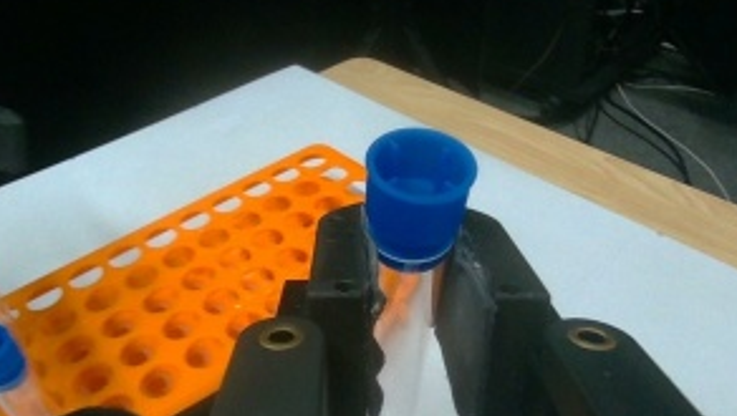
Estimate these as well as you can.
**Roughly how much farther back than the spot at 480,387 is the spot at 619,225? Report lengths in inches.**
About 12.0 in

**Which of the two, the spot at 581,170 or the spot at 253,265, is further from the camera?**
The spot at 581,170

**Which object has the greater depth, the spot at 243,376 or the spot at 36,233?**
The spot at 36,233

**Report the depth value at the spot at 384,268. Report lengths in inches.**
About 3.2 in

